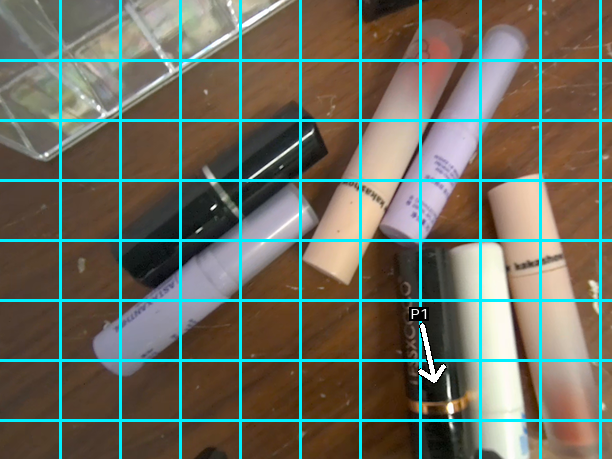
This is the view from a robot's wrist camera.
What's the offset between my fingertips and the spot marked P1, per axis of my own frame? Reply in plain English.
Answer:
Approximately 2.9 cm to the right, 0.6 cm up and 2.1 cm forward.
